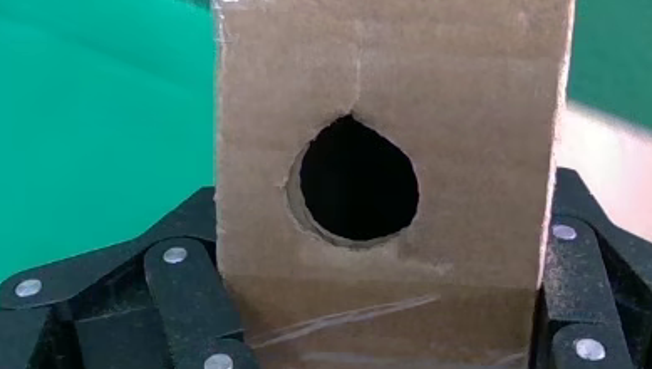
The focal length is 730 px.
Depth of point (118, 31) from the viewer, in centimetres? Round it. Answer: 57 centimetres
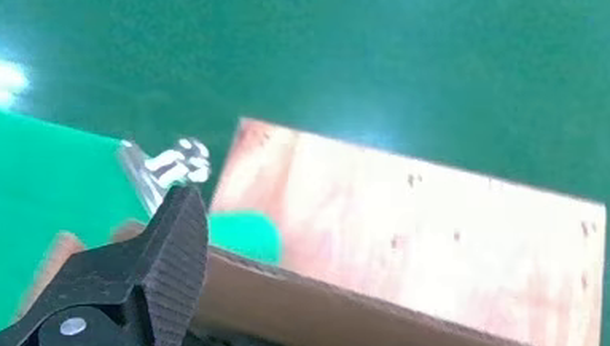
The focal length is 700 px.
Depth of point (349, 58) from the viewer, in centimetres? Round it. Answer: 57 centimetres
